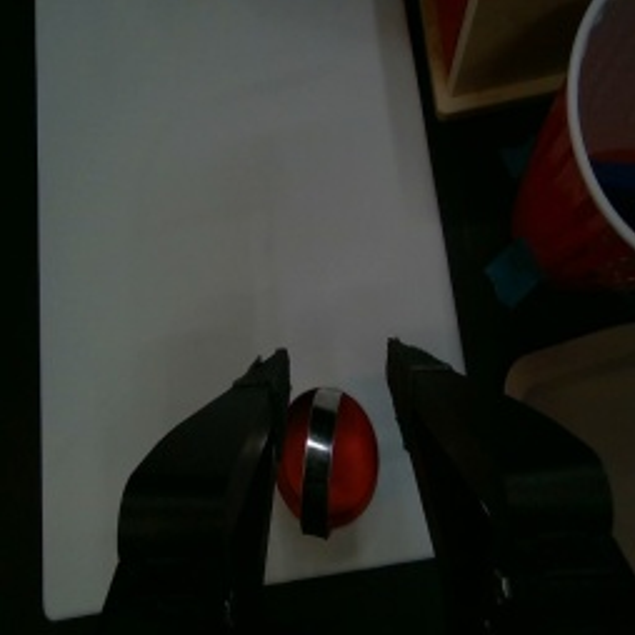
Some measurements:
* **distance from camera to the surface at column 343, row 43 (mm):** 257
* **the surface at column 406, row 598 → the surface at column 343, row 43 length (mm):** 261
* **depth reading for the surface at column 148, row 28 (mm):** 270
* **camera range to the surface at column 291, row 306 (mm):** 239
